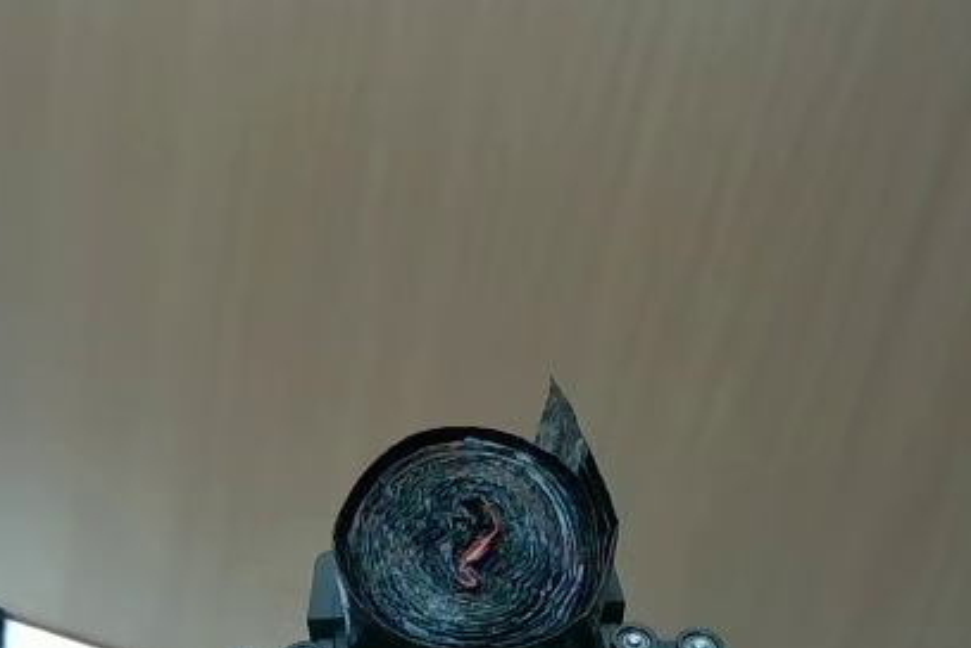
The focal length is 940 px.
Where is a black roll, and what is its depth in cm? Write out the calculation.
Pixel: (474, 534)
Opposite edges: (346, 597), (607, 569)
Size in the image = sqrt((607 - 346)**2 + (597 - 569)**2) = 262 px
Actual size ~ 3.5 cm
Distance = focal length * actual size / size in the image = 940 * 3.5 / 262 = 12.6 cm
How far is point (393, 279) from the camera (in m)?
0.438
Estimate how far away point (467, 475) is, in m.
0.136
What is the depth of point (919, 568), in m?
0.423
